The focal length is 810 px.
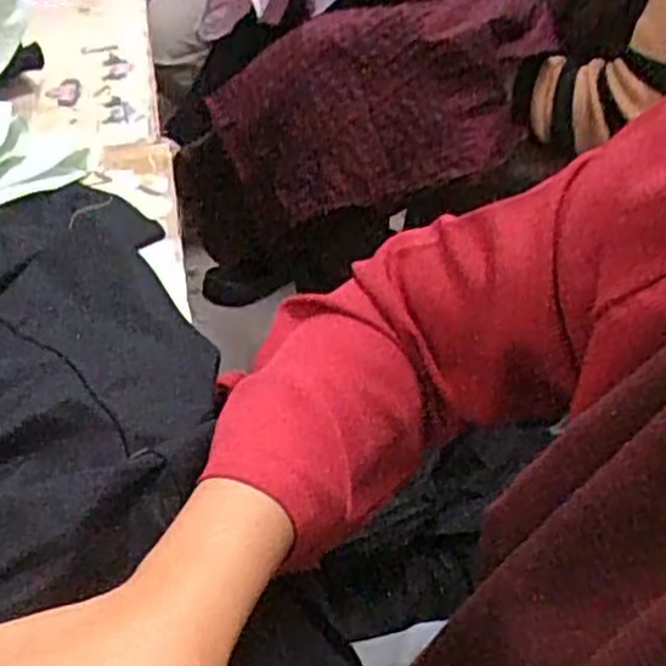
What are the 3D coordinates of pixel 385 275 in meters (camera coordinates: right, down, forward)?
(0.023, -0.026, 0.396)

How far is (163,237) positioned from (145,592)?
1.138ft

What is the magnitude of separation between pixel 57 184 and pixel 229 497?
396 mm

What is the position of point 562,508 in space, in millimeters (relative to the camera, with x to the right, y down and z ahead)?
(77, 60, 283)

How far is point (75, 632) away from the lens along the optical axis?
0.248 meters

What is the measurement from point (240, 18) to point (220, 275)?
0.491m

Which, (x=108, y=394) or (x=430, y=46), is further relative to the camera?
(x=430, y=46)

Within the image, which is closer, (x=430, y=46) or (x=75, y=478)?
(x=75, y=478)

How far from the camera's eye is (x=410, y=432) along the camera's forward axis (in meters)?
0.390

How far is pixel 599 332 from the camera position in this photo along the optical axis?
0.932 feet

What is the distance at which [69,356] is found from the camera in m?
0.421

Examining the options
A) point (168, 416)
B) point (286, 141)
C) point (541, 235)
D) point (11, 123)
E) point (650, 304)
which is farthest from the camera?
point (286, 141)

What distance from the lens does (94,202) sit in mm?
592

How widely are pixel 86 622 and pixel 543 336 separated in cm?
20.0

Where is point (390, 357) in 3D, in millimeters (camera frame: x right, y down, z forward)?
(25, 12, 373)

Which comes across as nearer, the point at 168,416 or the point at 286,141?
the point at 168,416

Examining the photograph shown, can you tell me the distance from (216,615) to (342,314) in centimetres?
16.6

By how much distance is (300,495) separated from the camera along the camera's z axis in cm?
31.2

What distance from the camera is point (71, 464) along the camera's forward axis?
1.158 feet

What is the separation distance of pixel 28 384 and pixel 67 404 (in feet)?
0.088

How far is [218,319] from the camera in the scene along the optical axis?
1.619 metres

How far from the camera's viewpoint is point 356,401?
1.165ft

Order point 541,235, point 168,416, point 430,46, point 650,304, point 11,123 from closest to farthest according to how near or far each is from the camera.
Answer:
point 650,304 < point 541,235 < point 168,416 < point 11,123 < point 430,46
